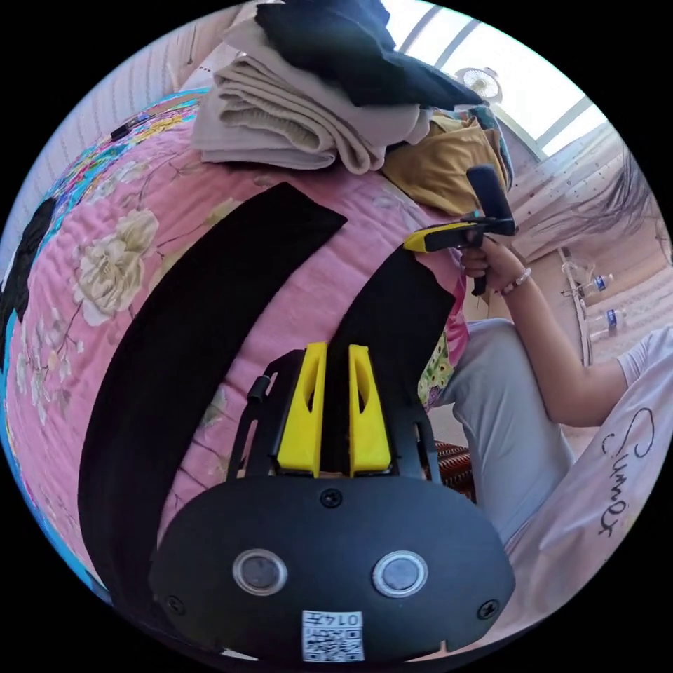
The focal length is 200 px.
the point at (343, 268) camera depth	26.8 cm.
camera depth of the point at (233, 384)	20.4 cm.
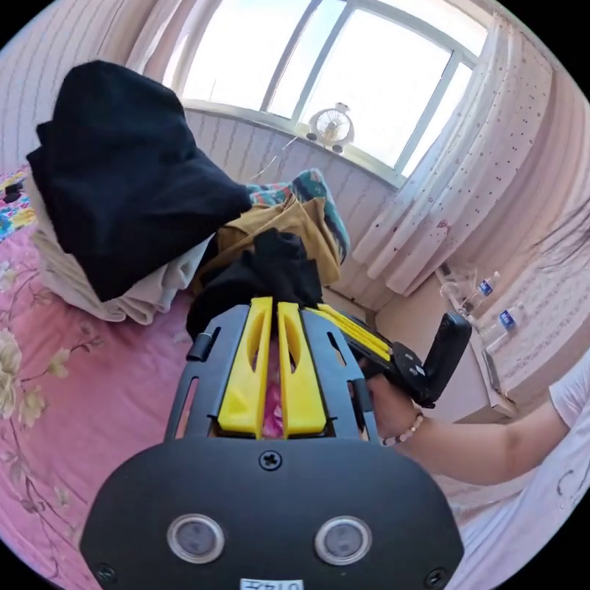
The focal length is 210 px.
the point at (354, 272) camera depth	198.5 cm.
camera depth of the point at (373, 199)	156.6 cm.
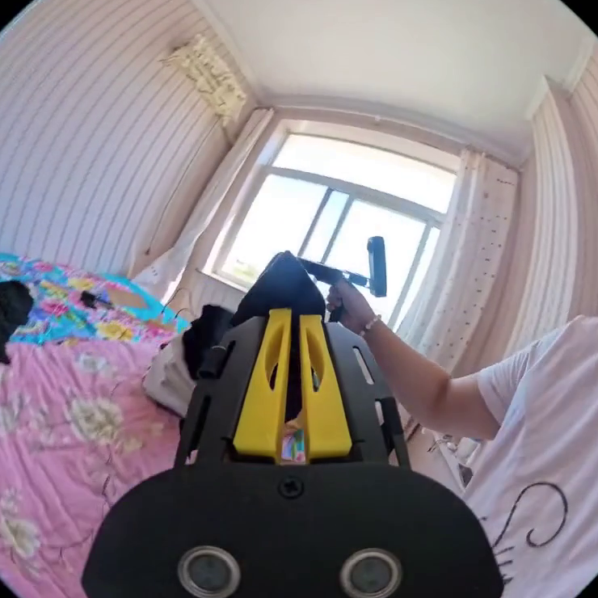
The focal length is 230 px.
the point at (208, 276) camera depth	264.2 cm.
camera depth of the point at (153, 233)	234.6 cm.
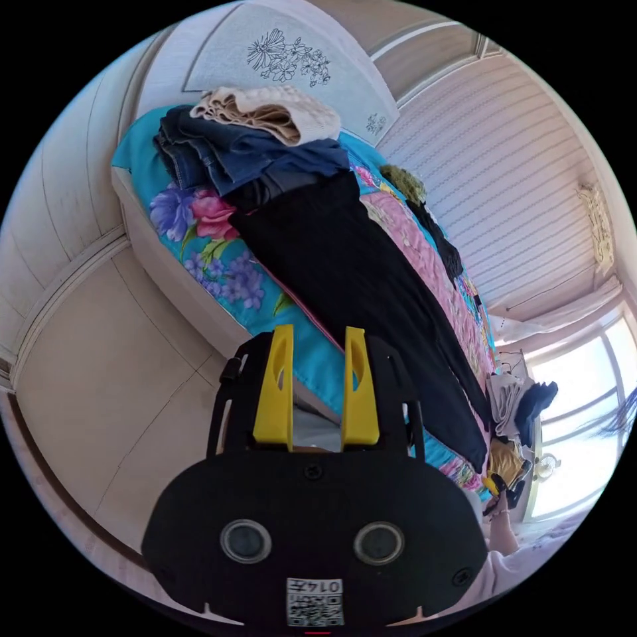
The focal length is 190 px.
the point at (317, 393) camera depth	33.3 cm.
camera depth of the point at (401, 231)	66.7 cm.
